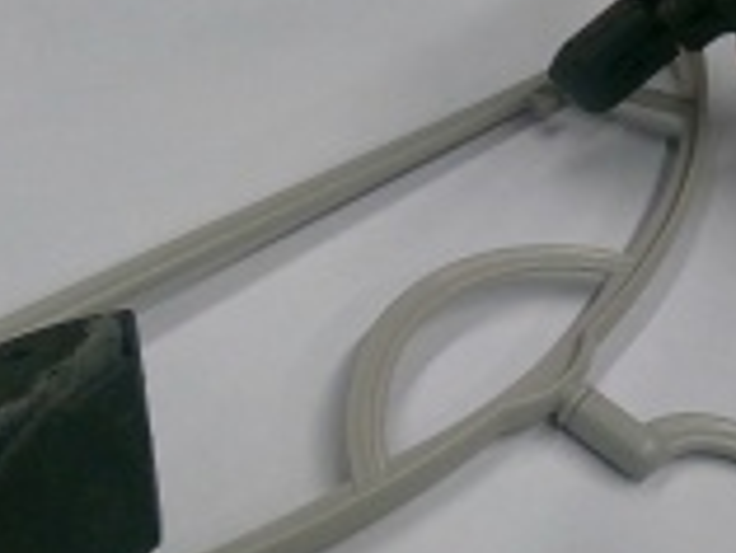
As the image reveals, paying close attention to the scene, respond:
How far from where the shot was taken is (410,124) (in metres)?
0.369

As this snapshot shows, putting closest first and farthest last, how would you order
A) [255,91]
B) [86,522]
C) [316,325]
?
1. [86,522]
2. [316,325]
3. [255,91]

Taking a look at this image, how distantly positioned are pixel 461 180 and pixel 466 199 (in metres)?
0.010

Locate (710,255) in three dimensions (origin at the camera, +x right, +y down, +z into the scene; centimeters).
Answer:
(11.5, -0.7, 32.8)

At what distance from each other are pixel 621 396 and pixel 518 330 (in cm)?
3.6

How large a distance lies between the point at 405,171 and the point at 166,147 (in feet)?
0.251

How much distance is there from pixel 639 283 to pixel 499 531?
0.107 meters

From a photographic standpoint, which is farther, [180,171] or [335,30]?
[335,30]

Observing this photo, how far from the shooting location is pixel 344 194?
1.085 feet

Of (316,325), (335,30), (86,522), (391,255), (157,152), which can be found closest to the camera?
(86,522)

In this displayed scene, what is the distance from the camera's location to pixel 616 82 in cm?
34.0

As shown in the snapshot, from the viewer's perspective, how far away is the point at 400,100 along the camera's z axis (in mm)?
379

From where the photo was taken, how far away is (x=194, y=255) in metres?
0.301

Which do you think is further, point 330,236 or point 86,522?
point 330,236

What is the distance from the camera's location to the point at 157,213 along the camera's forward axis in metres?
0.316

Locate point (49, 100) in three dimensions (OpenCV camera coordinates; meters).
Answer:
(-0.101, -0.057, 0.353)

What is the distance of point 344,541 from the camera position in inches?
9.22

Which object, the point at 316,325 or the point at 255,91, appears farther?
the point at 255,91

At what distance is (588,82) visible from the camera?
342 millimetres

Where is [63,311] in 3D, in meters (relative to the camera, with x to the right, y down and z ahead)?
(-0.077, 0.009, 0.280)

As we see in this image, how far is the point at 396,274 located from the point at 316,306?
28 millimetres

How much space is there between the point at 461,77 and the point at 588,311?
5.40 inches

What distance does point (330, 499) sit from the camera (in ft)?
0.776
